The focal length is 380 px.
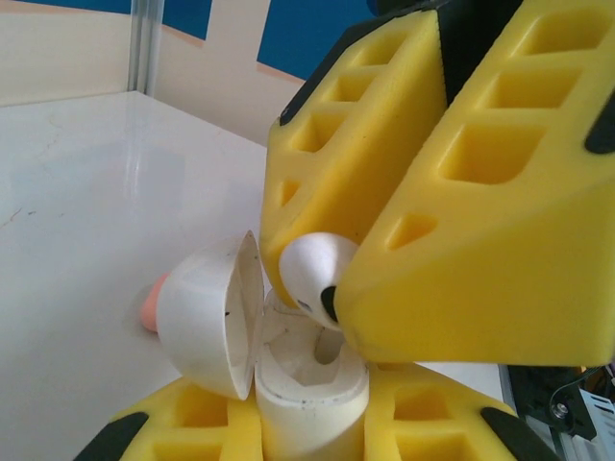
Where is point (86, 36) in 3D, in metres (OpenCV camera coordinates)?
(-0.375, -0.324, 0.630)

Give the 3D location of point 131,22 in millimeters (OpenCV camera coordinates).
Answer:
(-334, -388, 704)

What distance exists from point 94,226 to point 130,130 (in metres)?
0.27

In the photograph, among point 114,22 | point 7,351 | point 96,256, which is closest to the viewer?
point 7,351

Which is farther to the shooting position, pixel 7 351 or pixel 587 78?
pixel 7 351

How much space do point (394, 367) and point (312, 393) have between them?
2.2cm

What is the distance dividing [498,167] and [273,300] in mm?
50

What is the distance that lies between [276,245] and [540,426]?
0.39 m

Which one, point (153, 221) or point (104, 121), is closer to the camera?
point (153, 221)

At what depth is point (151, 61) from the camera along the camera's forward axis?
29.52 inches

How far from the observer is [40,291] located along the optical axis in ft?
0.95

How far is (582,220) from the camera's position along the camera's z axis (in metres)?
0.04

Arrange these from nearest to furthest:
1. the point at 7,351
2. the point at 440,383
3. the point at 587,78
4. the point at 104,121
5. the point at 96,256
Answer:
the point at 587,78 → the point at 440,383 → the point at 7,351 → the point at 96,256 → the point at 104,121

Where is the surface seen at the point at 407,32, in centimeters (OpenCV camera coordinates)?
(2.1, -4.1, 7.8)

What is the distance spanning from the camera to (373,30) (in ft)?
0.29

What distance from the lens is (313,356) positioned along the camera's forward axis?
0.227 feet

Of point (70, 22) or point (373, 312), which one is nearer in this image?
point (373, 312)

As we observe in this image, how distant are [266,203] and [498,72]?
4.4 centimetres

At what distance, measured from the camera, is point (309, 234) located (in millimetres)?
62

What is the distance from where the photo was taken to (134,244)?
1.211 feet

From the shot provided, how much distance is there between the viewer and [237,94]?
2.417ft

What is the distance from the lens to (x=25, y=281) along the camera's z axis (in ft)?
0.96
